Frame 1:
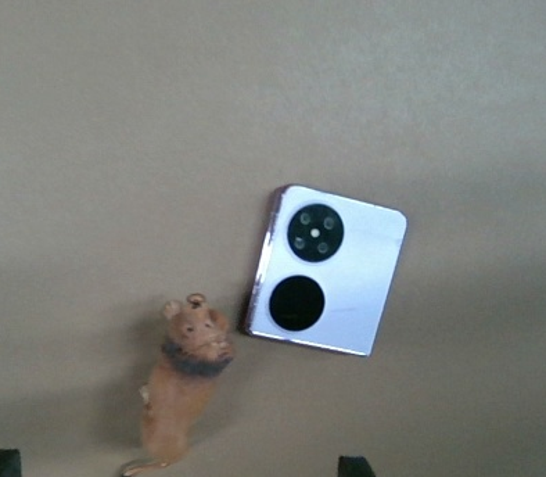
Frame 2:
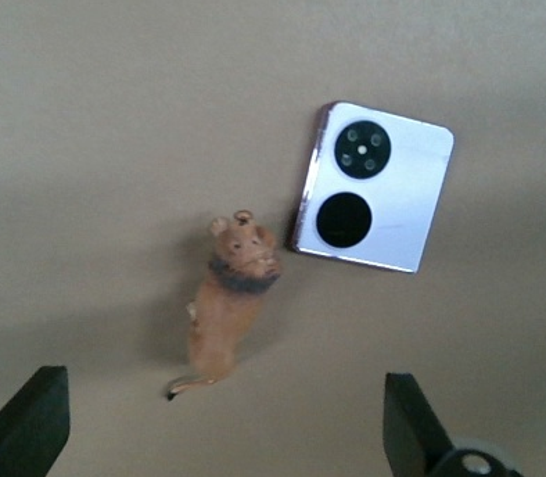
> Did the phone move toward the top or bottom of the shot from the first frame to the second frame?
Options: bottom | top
top
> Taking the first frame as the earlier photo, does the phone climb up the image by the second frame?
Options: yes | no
yes
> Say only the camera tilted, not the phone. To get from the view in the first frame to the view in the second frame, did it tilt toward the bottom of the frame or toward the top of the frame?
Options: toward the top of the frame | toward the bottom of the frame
toward the bottom of the frame
